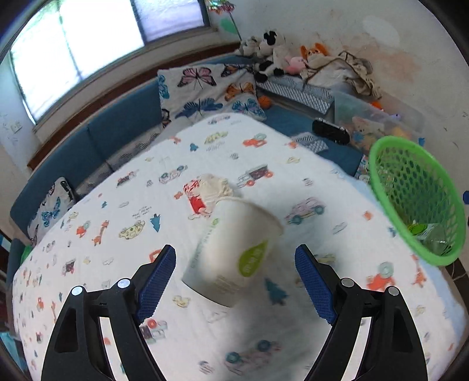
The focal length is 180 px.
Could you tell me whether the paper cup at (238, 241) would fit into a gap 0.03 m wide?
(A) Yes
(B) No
(B)
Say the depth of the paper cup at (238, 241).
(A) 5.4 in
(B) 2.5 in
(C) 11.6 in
(A)
